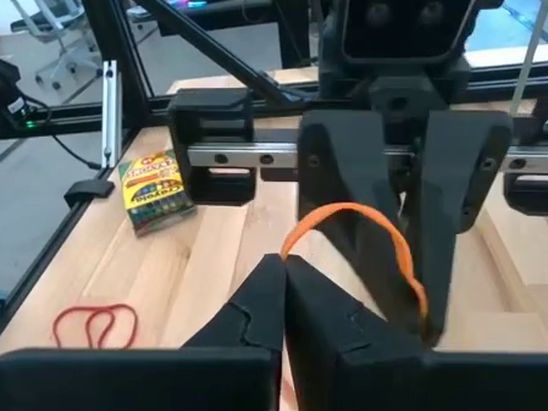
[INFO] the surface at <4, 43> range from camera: 384.8 centimetres
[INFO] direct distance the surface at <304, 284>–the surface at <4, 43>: 497.1 centimetres
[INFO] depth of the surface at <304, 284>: 8.5 centimetres
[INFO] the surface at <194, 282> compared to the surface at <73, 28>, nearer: the surface at <194, 282>
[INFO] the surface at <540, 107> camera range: 16.0 centimetres
